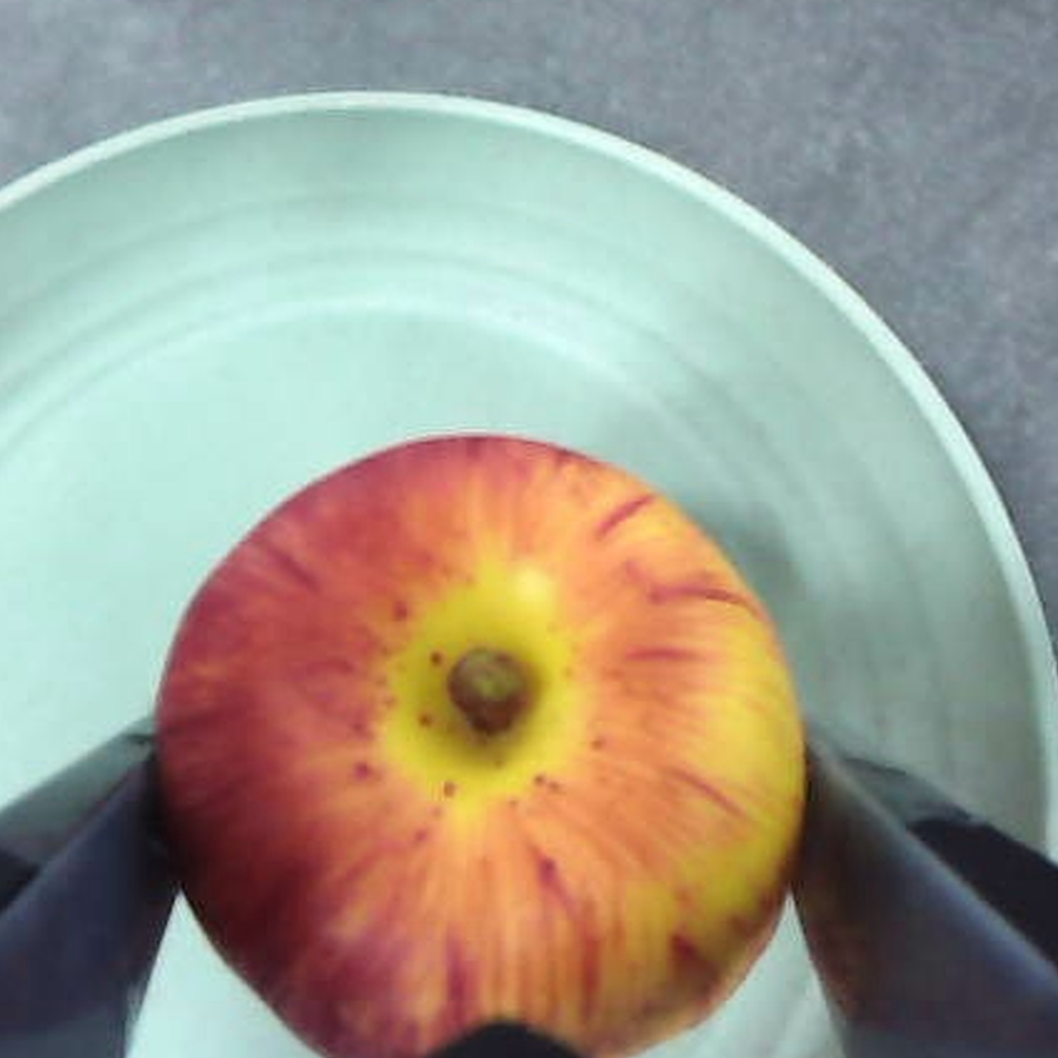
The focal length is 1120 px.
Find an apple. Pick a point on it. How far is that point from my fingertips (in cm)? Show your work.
Where the fingertips would meet: at (485, 735), depth ≈ 13.4 cm
Apple: at (480, 744), depth ≈ 10.3 cm
Ahead = object depth − fingertip depth = 10.3 − 13.4 = -3.1 cm
Right of the fingertips ≈ 0.0 cm
Down from the fingertips ≈ -0.5 cm
Straight-line distance = √(ahead² + right² + down²) = √((-3.1)² + 0.0² + (-0.5)²) = 3.1 cm
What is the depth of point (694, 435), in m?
0.183
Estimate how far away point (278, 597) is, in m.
0.111
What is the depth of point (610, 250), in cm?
18.3
